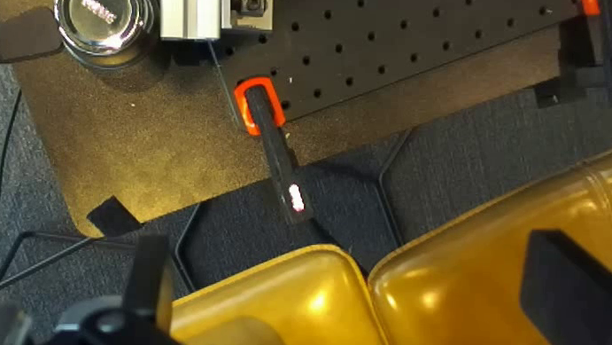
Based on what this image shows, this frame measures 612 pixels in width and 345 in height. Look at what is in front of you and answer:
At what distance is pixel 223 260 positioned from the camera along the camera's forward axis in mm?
1382

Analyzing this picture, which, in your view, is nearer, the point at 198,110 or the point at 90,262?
the point at 198,110

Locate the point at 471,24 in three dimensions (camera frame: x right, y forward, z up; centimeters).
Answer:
(13.3, 55.0, 12.0)

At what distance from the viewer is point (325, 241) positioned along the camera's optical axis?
4.704 feet

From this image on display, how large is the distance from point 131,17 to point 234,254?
39.64 inches

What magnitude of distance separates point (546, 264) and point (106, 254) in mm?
1251

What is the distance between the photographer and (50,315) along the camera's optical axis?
1304 millimetres

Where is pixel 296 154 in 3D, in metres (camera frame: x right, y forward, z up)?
(-0.009, 0.541, 0.015)

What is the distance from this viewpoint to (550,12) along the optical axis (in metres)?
0.56

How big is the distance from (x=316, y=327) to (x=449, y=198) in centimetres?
99.3

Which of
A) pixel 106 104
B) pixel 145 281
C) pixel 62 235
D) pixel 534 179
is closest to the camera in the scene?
pixel 145 281

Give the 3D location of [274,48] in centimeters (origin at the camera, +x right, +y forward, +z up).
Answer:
(-2.6, 51.7, 9.8)

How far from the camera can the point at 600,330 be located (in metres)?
0.14

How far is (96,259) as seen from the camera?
1.31 meters

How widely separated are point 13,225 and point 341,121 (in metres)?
0.96

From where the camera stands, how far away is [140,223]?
53.0 cm

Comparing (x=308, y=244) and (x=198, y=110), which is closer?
(x=198, y=110)

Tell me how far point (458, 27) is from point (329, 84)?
11.5 cm

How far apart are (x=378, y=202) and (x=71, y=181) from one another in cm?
100.3

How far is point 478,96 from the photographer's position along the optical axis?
567 millimetres

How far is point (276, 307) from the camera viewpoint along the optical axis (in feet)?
1.78

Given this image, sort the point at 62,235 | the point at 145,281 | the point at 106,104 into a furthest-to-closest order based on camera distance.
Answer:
the point at 62,235
the point at 106,104
the point at 145,281

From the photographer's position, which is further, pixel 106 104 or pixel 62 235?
pixel 62 235
